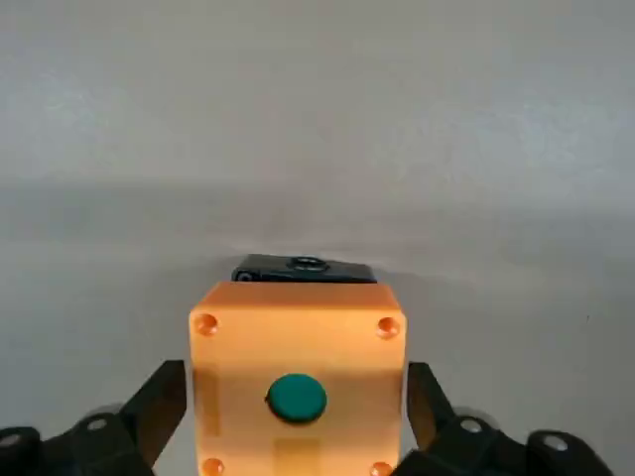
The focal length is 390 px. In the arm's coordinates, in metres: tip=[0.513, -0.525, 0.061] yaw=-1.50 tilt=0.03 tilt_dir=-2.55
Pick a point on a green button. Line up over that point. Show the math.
Green button: pixel (296, 397)
Spot straight below the gripper: (298, 368)
Error right in the picture ≈ 0.000 m
Error up in the picture ≈ -0.002 m
Picture right, in the arm's axes = (cos(yaw), sin(yaw)) = (cos(-1.50), sin(-1.50)) = (0.071, -0.997)
Picture up, in the arm's axes = (-sin(yaw), cos(yaw)) = (0.997, 0.071)
Move = error right * picture right + error up * picture up = 0.000 * (0.071, -0.997) + (-0.002) * (0.997, 0.071) = (-0.002, 0.000) m
Target = tip + move = (0.513, -0.525) + (-0.002, 0.000) = (0.511, -0.525) m
Length of the move = sqrt((-0.002)^2 + 0.000^2) = 0.002 m
Lined up before the move (within 0.02 m)? 0.002 < 0.02, so yes
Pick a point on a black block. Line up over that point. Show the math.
Black block: pixel (306, 269)
Spot straight below the gripper: (298, 368)
Error right in the picture ≈ 0.002 m
Error up in the picture ≈ 0.032 m
Picture right, in the arm's axes = (cos(yaw), sin(yaw)) = (cos(-1.50), sin(-1.50)) = (0.071, -0.997)
Picture up, in the arm's axes = (-sin(yaw), cos(yaw)) = (0.997, 0.071)
Move = error right * picture right + error up * picture up = 0.002 * (0.071, -0.997) + 0.032 * (0.997, 0.071) = (0.032, 0.000) m
Target = tip + move = (0.513, -0.525) + (0.032, 0.000) = (0.545, -0.525) m
Length of the move = sqrt(0.032^2 + 0.000^2) = 0.032 m
Lined up before the move (within 0.02 m)? 0.032 >= 0.02, so no
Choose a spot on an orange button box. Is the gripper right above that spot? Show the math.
Orange button box: pixel (298, 342)
Spot straight below the gripper: (298, 368)
Error right in the picture ≈ 0.001 m
Error up in the picture ≈ 0.019 m
Picture right, in the arm's axes = (cos(yaw), sin(yaw)) = (cos(-1.50), sin(-1.50)) = (0.071, -0.997)
Picture up, in the arm's axes = (-sin(yaw), cos(yaw)) = (0.997, 0.071)
Move = error right * picture right + error up * picture up = 0.001 * (0.071, -0.997) + 0.019 * (0.997, 0.071) = (0.019, 0.000) m
Target = tip + move = (0.513, -0.525) + (0.019, 0.000) = (0.532, -0.525) m
Length of the move = sqrt(0.019^2 + 0.000^2) = 0.019 m
Lined up (within 0.02 m)? 0.019 < 0.02, so yes
